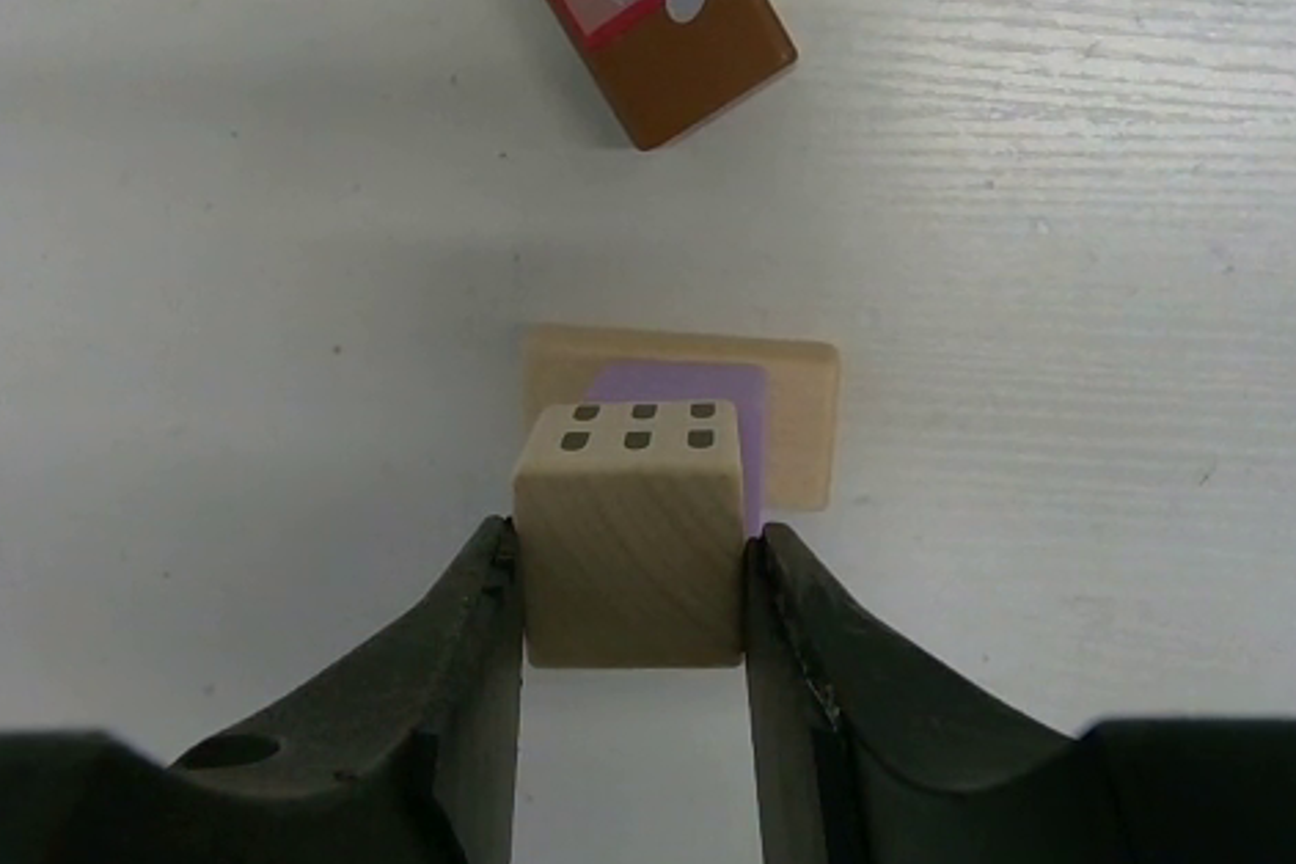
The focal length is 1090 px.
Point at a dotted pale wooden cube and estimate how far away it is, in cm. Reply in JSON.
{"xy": [628, 488], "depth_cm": 13.7}
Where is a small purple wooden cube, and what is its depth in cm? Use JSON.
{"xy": [628, 381], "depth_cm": 18.7}
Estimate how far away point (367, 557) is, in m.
0.229
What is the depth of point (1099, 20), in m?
0.185
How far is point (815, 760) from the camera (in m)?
0.086
